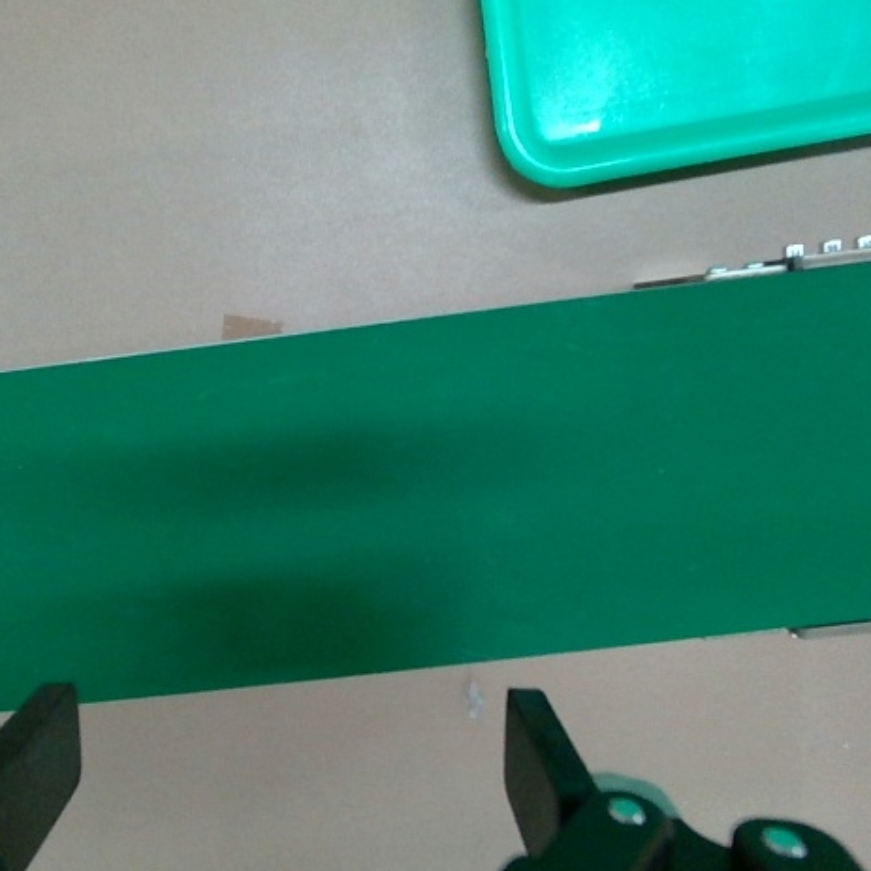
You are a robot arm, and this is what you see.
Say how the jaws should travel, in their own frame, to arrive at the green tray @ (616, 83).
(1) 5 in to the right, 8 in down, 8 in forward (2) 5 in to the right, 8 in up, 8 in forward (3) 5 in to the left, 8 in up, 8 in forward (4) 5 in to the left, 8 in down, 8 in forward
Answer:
2
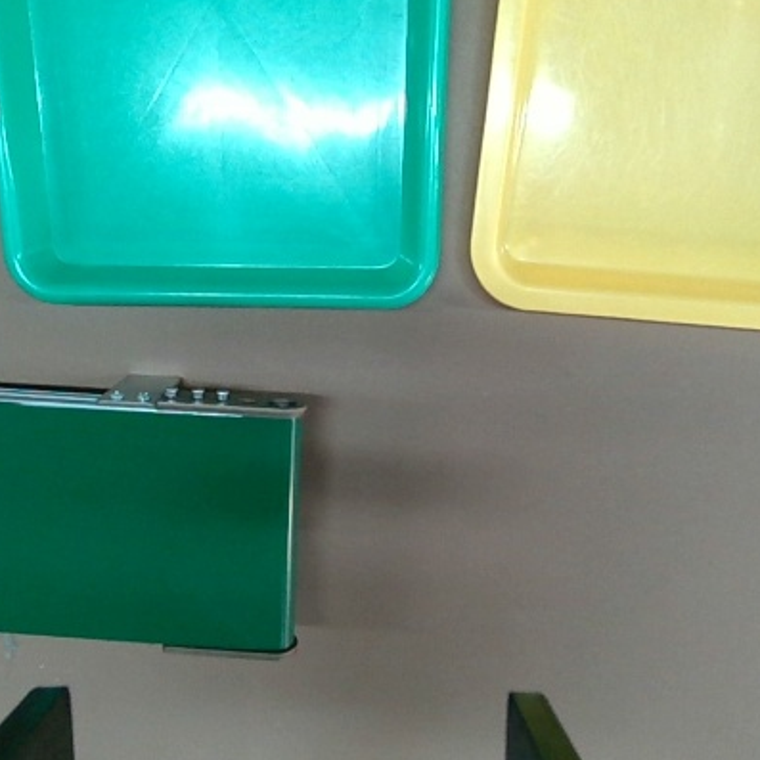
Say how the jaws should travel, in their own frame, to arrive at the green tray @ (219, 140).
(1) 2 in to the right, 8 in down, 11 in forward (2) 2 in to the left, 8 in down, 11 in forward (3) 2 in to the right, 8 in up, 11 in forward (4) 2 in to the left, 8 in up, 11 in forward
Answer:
4
